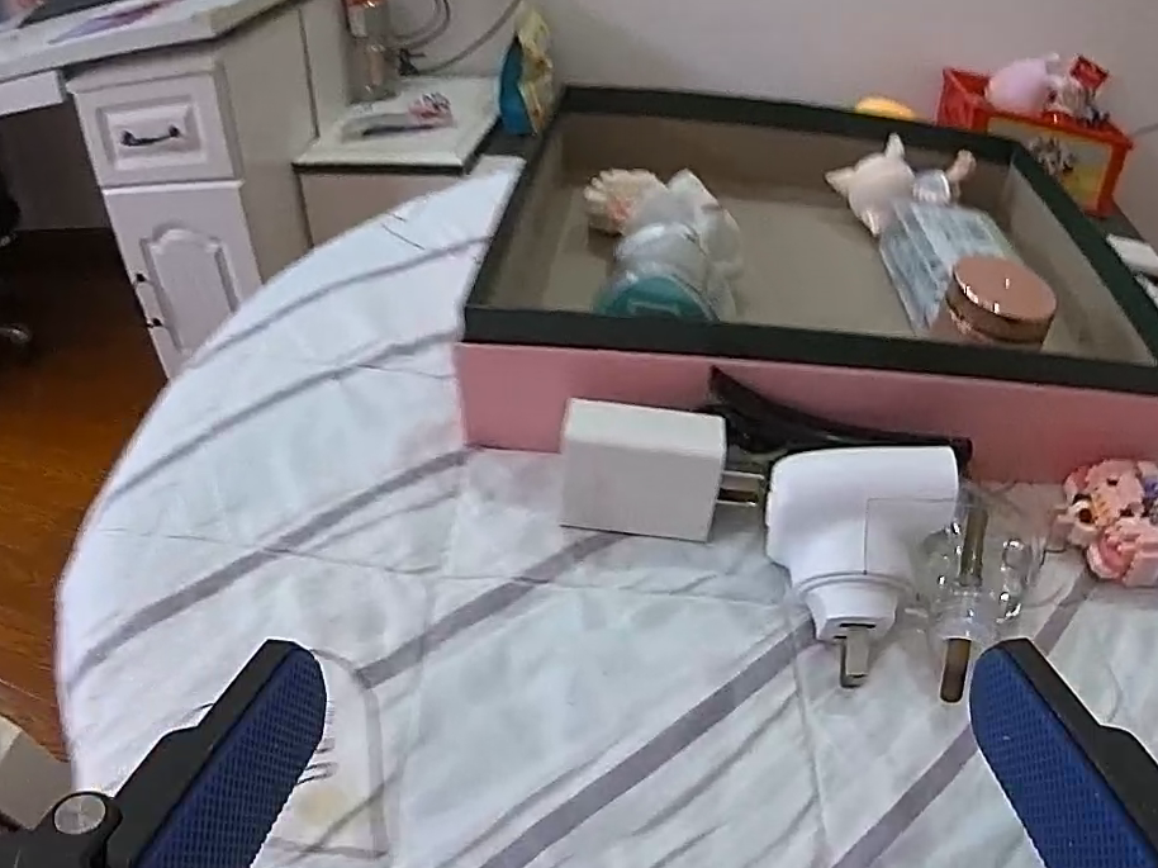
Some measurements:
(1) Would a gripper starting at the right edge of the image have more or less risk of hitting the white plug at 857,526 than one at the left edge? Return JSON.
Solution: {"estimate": "more"}
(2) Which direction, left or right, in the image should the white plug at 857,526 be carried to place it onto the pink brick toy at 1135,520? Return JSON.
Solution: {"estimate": "right"}
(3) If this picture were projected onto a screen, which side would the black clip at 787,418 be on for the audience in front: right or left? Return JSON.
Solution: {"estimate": "right"}
